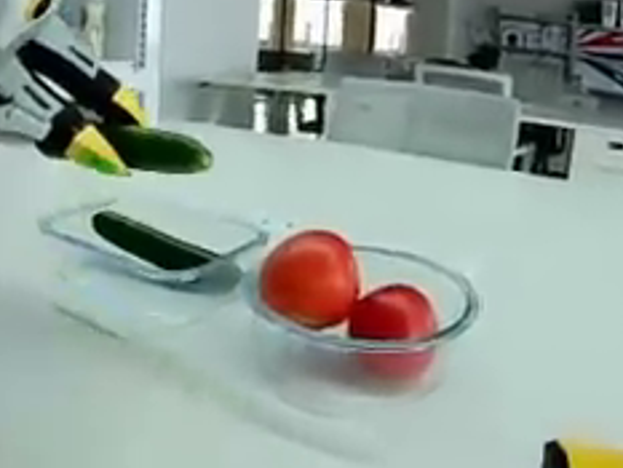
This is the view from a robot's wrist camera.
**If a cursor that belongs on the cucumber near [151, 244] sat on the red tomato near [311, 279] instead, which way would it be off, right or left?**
right

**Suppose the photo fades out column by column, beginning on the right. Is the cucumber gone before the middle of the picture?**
no

